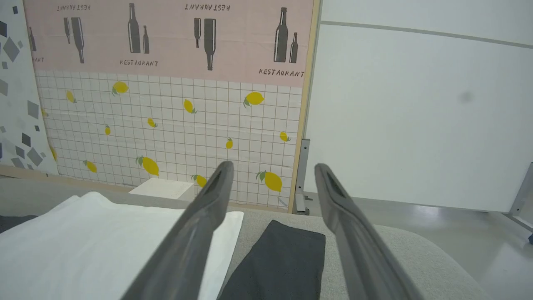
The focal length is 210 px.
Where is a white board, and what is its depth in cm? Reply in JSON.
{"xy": [421, 120], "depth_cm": 96.8}
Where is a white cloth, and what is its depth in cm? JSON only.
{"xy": [76, 252], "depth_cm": 27.3}
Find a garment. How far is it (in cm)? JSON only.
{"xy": [276, 274], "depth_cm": 26.6}
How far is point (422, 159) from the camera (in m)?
1.020
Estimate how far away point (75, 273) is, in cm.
24.3
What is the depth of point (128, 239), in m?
0.309
